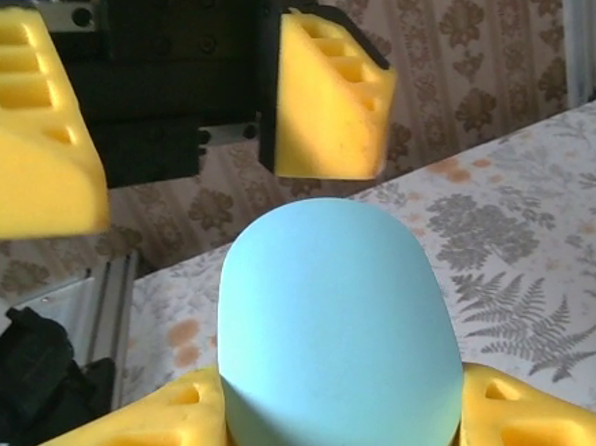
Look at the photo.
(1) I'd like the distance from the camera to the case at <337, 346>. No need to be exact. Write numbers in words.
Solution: Nine centimetres
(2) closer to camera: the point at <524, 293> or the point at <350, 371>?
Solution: The point at <350, 371>
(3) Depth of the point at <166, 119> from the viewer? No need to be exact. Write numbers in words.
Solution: Eighteen centimetres
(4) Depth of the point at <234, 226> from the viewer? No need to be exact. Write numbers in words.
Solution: Eighty-two centimetres
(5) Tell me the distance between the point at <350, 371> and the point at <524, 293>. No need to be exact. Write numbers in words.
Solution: Forty-seven centimetres
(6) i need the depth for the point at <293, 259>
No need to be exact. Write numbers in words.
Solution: Ten centimetres
